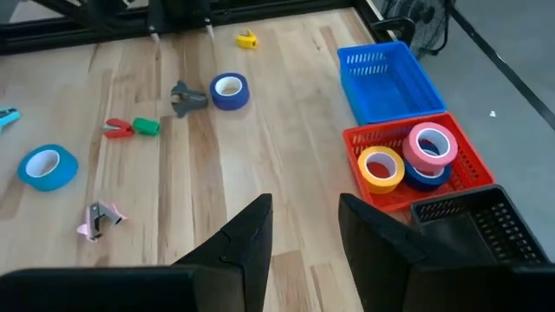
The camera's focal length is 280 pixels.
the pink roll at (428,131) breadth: 6 cm
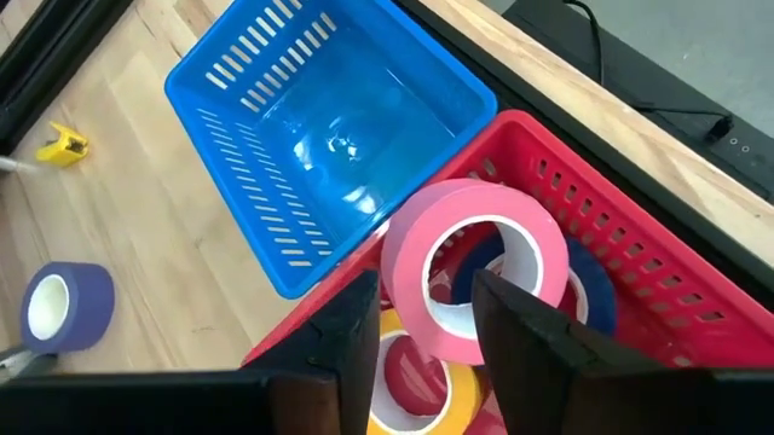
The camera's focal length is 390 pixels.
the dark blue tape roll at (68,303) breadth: 6 cm
